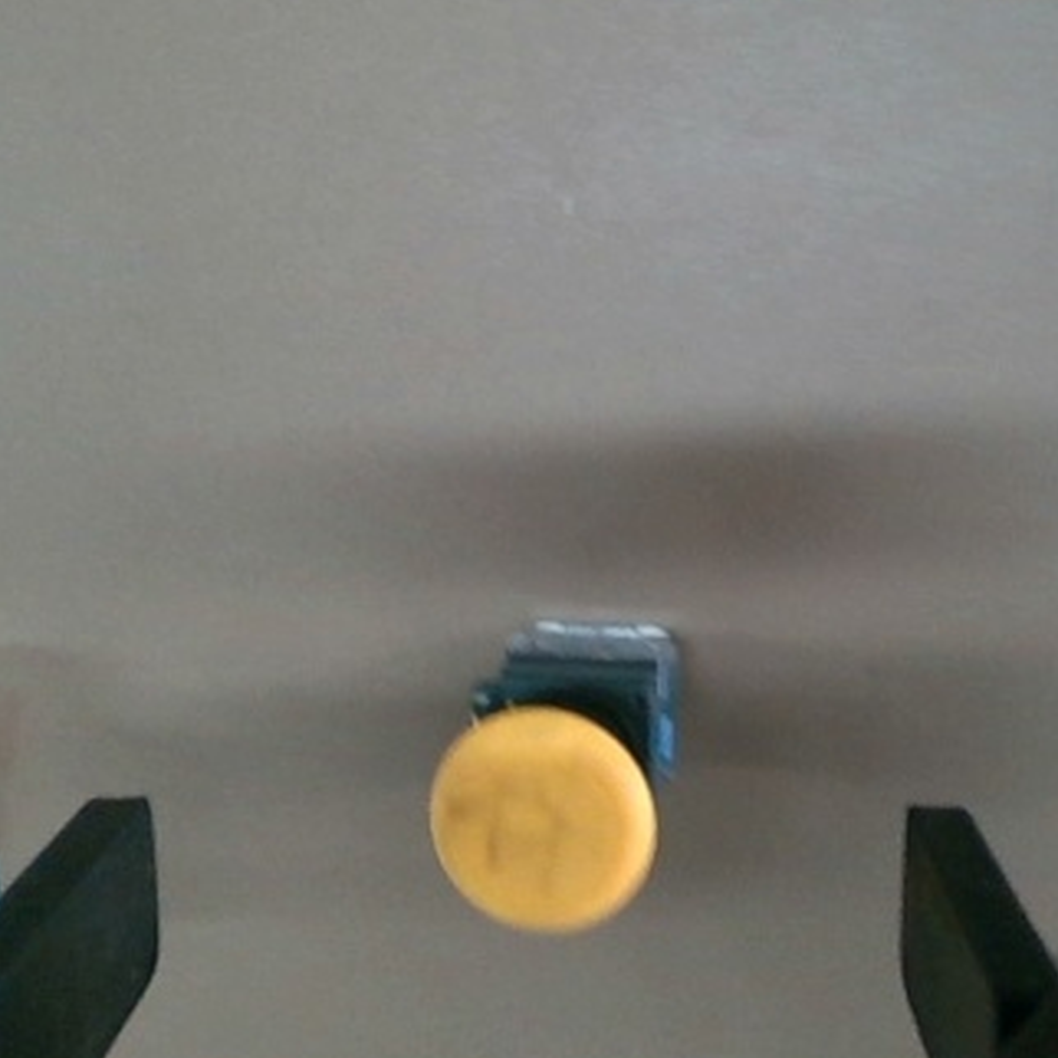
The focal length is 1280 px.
Does the yellow button have a width larger than 9cm? Reply YES or NO. NO.
